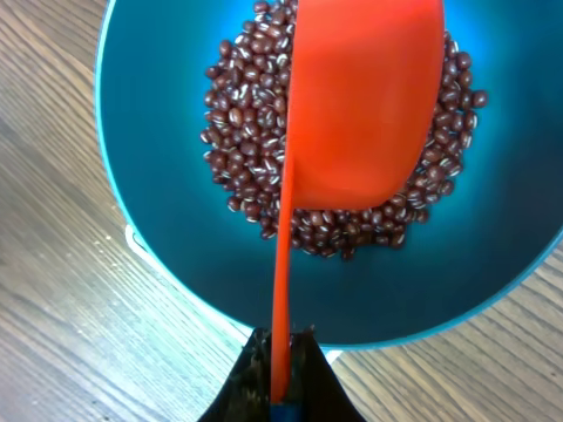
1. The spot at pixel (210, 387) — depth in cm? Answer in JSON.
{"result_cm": 26.7}
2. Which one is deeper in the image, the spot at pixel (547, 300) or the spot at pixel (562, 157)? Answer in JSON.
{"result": "spot at pixel (547, 300)"}
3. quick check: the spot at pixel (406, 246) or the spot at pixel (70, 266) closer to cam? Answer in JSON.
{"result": "spot at pixel (406, 246)"}
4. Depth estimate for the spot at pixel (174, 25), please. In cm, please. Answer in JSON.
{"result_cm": 15.9}
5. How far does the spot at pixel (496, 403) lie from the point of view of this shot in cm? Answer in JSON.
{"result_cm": 21.6}
